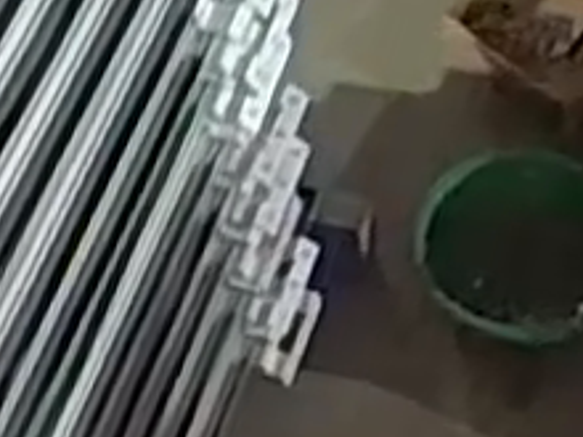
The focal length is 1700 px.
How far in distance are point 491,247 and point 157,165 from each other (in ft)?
1.641

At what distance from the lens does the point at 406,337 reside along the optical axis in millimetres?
1661

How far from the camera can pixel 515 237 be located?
5.561 feet

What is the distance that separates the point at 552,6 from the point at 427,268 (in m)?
0.436

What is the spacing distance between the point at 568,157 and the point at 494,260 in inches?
5.83

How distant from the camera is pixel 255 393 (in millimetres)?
1632

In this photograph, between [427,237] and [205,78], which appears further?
[427,237]

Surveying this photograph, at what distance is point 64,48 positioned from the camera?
114.9cm

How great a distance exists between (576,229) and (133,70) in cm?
64.8

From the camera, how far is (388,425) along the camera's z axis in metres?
1.655

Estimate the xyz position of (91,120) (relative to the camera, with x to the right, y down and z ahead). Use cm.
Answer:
(-14.0, -6.9, 120.4)

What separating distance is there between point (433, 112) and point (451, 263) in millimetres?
188

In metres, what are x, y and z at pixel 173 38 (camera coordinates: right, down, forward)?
(-0.084, -0.128, 1.212)

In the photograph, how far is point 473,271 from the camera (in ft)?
5.532

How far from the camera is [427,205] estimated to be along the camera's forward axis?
1.697m

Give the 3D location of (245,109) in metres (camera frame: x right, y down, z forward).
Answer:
(-0.036, -0.084, 1.323)

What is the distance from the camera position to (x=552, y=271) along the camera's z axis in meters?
1.686

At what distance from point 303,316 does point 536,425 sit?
0.251 metres

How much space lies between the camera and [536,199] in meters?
1.714
